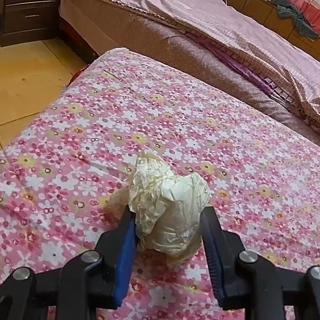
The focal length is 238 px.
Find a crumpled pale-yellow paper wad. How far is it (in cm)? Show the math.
Location: (166, 204)
Edge pixels: (143, 246), (178, 174)
Span in pixels = √((178 − 143)² + (246 − 174)²) = 80 px
Physical span ≈ 4.0 cm
Distance = focal length × physical span ÷ span in pixels = 238 × 4.0 ÷ 80 = 11.9 cm
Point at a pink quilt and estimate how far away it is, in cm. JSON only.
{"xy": [214, 24], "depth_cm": 87.2}
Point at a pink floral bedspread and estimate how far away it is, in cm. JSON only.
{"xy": [52, 204], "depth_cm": 12.1}
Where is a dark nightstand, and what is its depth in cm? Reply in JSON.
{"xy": [30, 4], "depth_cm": 102.3}
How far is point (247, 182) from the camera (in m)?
0.201
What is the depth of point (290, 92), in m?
0.696
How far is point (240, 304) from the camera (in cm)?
6.4
